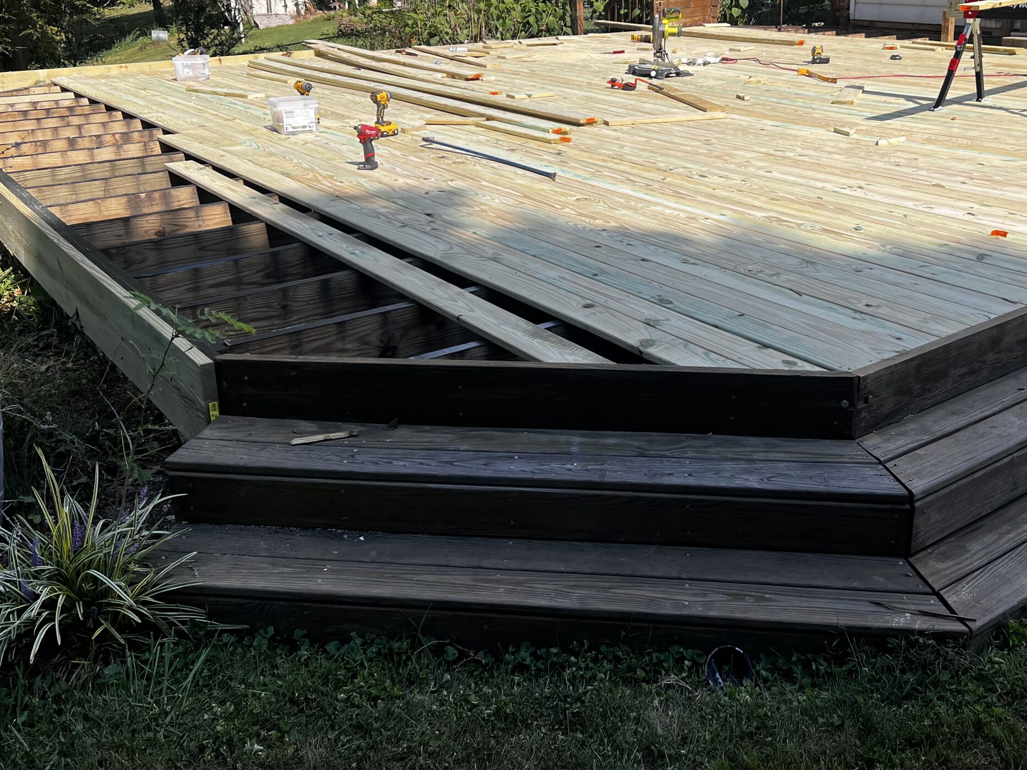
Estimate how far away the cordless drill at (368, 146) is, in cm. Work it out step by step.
Endpoints: (368, 124), (366, 169)
True size ≈ 22.9 cm
Size in the image = sqrt((368 - 366)^2 + (169 - 124)^2) = 45 px
Focal length ≈ 990 px
Distance from the camera = focal length * true size / size in the image = 990 * 22.9 / 45 = 503.8 cm
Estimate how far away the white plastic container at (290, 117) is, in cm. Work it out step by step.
Endpoints: (270, 115), (318, 115)
True size ≈ 28.5 cm
Size in the image = 318 - 270 = 48 px
Distance from the camera = focal length * true size / size in the image = 990 * 28.5 / 48 = 587.8 cm
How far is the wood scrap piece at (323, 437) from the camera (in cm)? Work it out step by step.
Endpoints: (289, 442), (357, 433)
True size ≈ 18.9 cm
Size in the image = sqrt((357 - 289)^2 + (442 - 433)^2) = 69 px
Distance from the camera = focal length * true size / size in the image = 990 * 18.9 / 69 = 271.2 cm
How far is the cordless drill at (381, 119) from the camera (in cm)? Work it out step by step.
Endpoints: (376, 90), (390, 136)
True size ≈ 28.4 cm
Size in the image = sqrt((390 - 376)^2 + (136 - 90)^2) = 48 px
Distance from the camera = focal length * true size / size in the image = 990 * 28.4 / 48 = 585.8 cm
